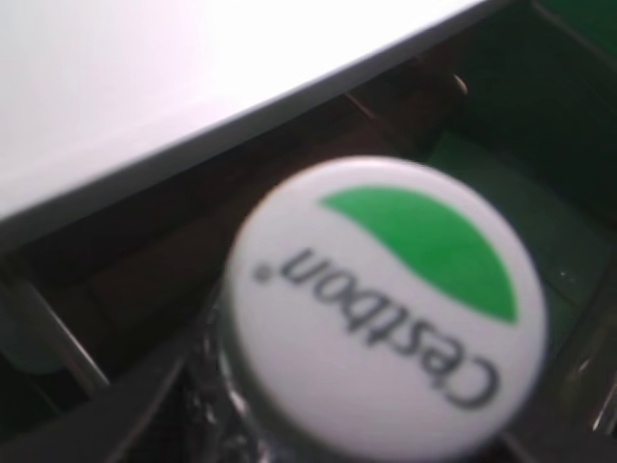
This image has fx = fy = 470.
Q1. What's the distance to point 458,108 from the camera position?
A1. Depth: 35.8 cm.

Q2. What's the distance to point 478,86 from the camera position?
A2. Depth: 34.5 cm.

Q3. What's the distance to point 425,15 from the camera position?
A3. Depth: 24.3 cm.

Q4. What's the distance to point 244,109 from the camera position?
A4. Depth: 18.1 cm.

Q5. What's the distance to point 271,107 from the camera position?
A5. Depth: 18.8 cm.

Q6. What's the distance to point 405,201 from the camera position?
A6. Depth: 6.8 cm.

